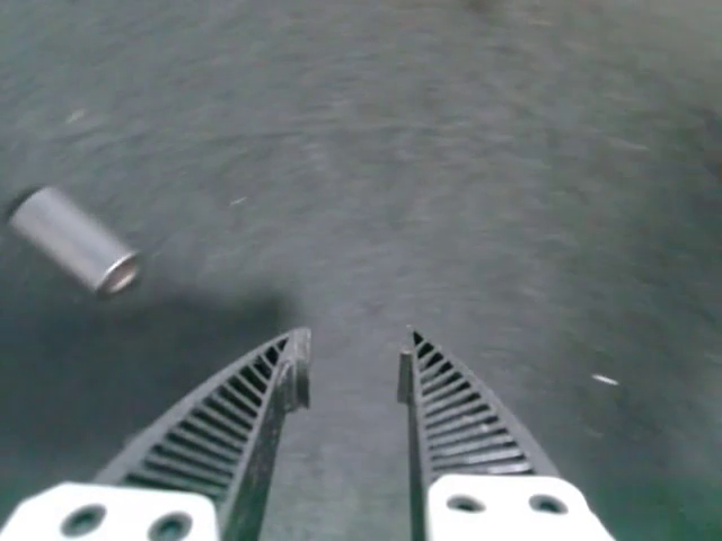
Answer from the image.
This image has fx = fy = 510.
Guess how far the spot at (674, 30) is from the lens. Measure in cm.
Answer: about 19.8 centimeters
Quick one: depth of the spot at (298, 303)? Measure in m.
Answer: about 0.162 meters
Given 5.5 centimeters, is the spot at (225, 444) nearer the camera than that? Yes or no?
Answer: no
